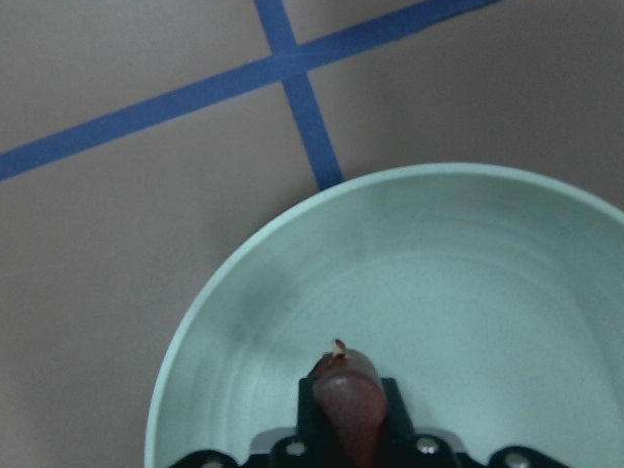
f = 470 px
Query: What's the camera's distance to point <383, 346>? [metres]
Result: It's roughly 0.174 m from the lens.
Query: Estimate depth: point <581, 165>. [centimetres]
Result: Roughly 17.3 cm from the viewpoint.
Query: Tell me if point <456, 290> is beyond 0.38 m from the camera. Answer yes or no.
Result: No.
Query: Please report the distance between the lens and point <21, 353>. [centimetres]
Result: Roughly 18.3 cm.
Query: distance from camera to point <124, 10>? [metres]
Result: I'd say 0.175 m.
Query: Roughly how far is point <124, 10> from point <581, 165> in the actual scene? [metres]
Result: About 0.178 m apart.
